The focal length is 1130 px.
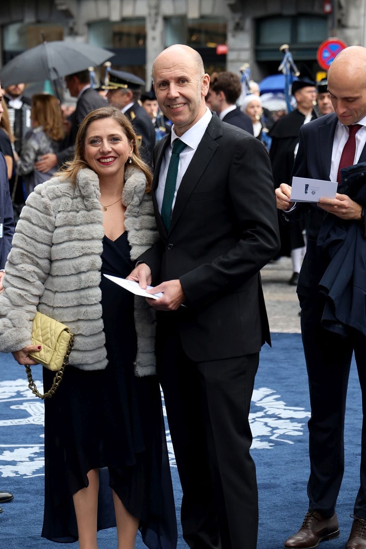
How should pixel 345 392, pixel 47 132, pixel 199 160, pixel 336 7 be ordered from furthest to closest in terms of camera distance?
pixel 336 7 → pixel 47 132 → pixel 345 392 → pixel 199 160

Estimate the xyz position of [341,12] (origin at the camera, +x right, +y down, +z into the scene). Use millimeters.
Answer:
(3683, -6097, 26602)

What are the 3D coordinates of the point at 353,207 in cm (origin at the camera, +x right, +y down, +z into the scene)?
(69, -27, 462)

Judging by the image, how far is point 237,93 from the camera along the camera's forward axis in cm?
1086

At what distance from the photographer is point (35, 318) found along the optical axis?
14.0 ft

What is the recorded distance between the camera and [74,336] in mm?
4219

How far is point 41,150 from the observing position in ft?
34.4

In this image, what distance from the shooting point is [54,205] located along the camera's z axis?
168 inches

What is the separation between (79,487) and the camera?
4313 millimetres

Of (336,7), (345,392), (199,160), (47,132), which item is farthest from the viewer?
(336,7)

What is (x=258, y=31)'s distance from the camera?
1105 inches

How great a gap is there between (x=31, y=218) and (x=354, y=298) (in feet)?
4.42

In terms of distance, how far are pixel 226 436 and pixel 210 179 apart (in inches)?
35.8

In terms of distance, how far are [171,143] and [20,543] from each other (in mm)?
1952

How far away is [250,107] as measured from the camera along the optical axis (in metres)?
14.3

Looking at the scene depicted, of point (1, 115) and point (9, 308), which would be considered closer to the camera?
point (9, 308)

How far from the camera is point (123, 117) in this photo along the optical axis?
14.2ft

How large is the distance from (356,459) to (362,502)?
138cm

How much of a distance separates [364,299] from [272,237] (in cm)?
80

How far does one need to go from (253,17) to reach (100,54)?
1570 cm

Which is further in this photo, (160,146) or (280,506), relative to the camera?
(280,506)

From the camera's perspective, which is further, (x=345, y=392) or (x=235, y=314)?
(x=345, y=392)

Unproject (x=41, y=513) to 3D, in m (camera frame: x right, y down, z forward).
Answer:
(-0.67, 1.13, 5.33)
